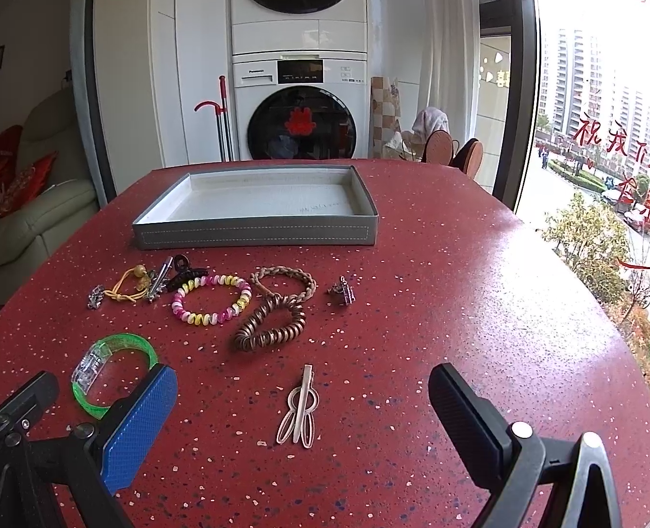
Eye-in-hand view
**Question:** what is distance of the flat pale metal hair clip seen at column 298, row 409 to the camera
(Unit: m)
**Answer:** Approximately 0.168 m

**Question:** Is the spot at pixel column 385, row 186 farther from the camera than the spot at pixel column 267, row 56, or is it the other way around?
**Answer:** The spot at pixel column 267, row 56

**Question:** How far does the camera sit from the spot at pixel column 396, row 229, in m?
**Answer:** Approximately 0.377 m

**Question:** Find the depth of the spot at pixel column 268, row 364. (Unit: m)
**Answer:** Approximately 0.200 m

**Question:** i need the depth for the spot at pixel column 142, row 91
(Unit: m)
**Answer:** Approximately 0.829 m

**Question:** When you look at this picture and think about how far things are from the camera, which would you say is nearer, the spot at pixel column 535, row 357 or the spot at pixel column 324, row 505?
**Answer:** The spot at pixel column 324, row 505

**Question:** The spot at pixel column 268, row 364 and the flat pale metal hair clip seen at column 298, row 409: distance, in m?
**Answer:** Approximately 0.044 m

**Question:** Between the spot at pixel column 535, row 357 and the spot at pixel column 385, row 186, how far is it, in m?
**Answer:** Approximately 0.389 m

